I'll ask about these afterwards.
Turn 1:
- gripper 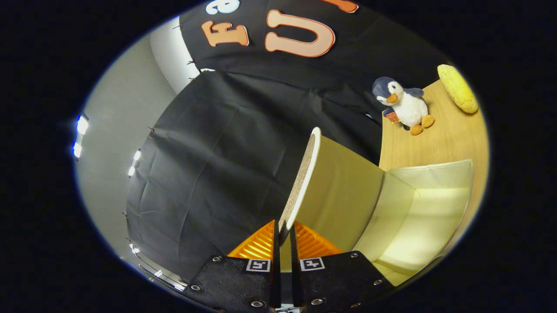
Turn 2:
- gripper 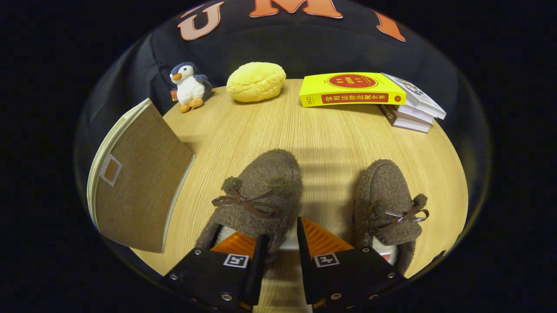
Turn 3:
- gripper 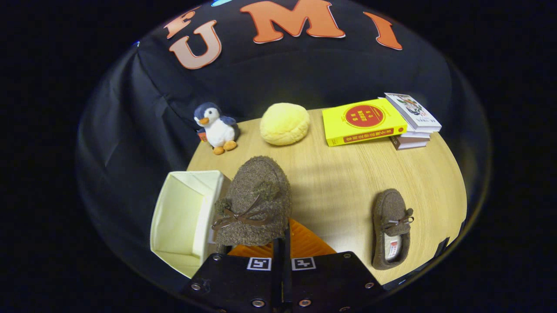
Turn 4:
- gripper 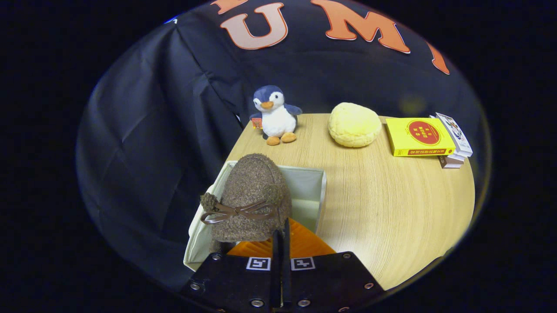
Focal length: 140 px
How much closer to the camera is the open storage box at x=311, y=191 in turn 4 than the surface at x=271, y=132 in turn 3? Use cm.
14.7 centimeters

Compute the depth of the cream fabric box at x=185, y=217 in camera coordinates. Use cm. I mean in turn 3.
32.1 centimeters

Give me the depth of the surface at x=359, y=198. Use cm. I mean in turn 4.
32.8 centimeters

